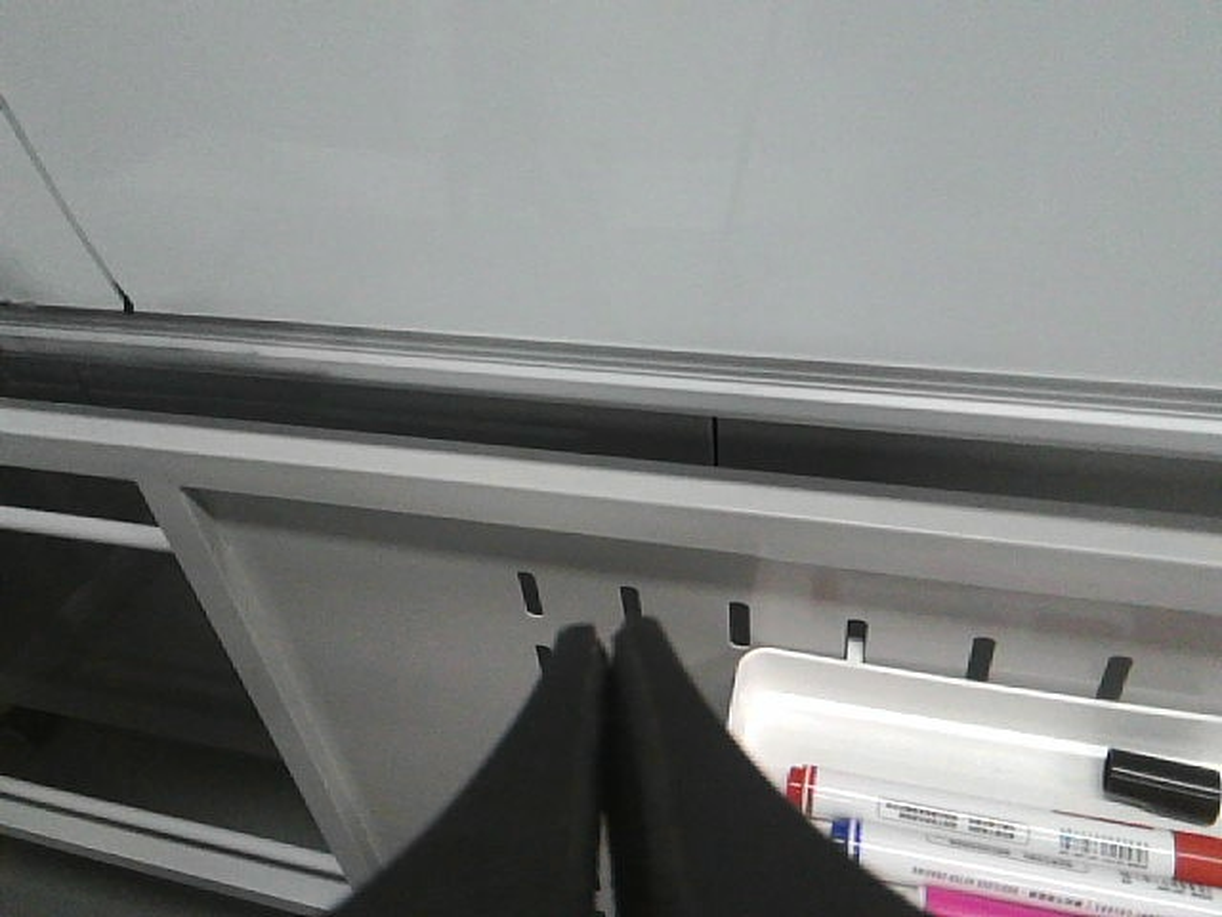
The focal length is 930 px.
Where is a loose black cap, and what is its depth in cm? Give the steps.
Position in the image: (1159, 780)
Opposite edges: (1157, 810), (1167, 759)
Size in the image = √((1167 − 1157)² + (810 − 759)²) = 52 px
Actual size ≈ 1.7 cm
Distance = focal length × actual size / size in the image = 930 × 1.7 / 52 = 30.4 cm
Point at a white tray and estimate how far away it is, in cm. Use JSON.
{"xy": [917, 717], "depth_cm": 33.1}
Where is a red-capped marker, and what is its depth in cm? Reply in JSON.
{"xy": [993, 824], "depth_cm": 29.6}
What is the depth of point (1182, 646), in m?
0.292
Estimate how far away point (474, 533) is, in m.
0.339
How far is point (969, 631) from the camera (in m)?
0.311
